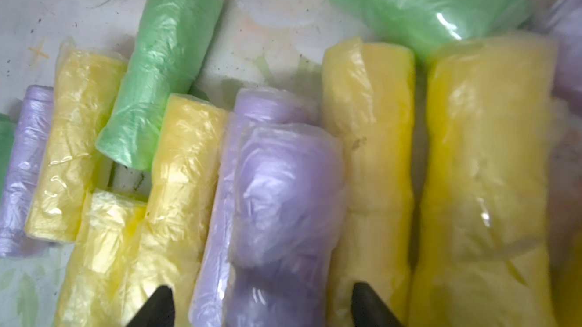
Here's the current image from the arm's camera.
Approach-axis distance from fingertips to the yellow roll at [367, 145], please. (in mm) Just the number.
31
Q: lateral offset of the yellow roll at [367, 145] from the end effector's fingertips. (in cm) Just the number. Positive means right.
3.8
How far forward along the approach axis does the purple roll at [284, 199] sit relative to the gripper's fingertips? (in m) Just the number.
0.011
